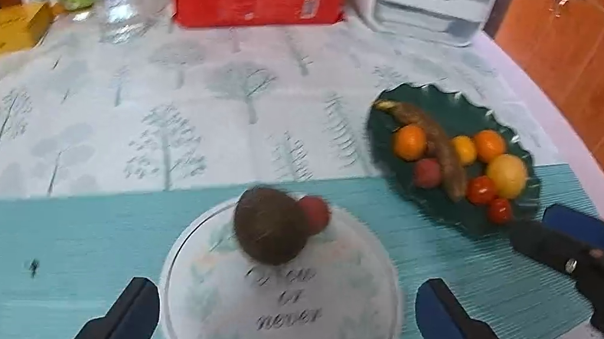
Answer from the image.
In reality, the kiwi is 60 millimetres wide.
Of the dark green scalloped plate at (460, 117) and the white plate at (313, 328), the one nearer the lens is the white plate.
